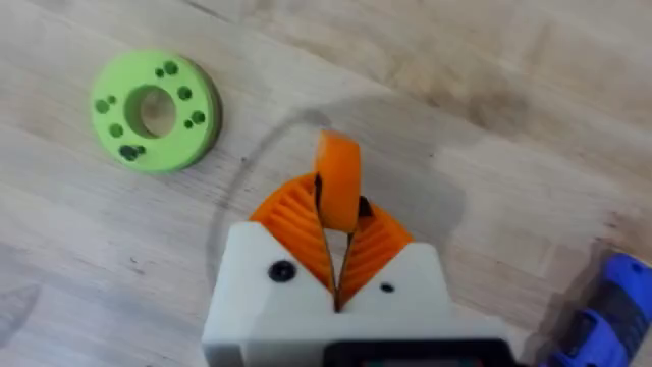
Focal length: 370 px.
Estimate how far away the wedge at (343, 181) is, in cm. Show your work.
Real span ≈ 2.1 cm
Opposite edges: (320, 181), (361, 181)
Apparent span = 361 - 320 = 41 px
Depth = focal length * real span / apparent span = 370 * 2.1 / 41 = 19.0 cm
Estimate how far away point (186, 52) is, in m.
0.28
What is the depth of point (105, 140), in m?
0.27
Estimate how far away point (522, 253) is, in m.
0.30
